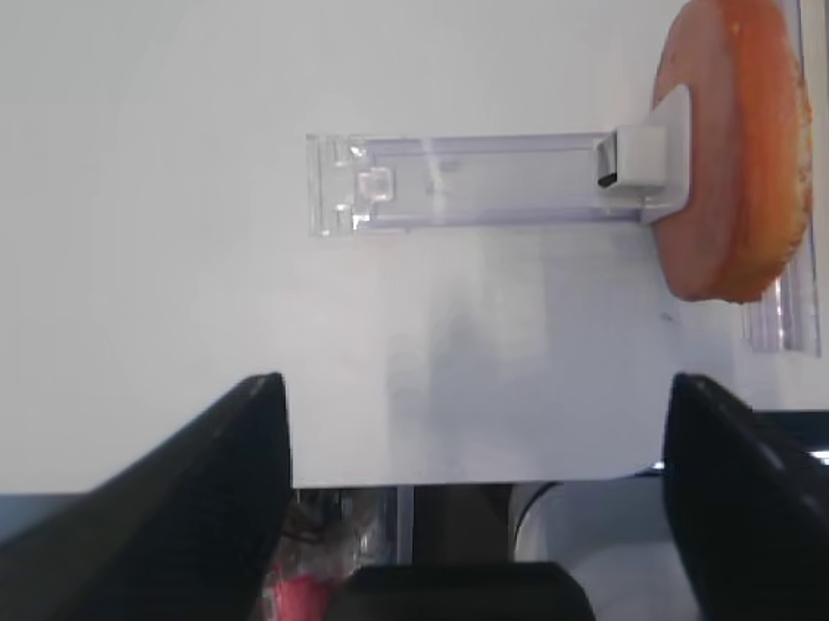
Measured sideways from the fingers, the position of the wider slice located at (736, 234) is 67mm to the right.
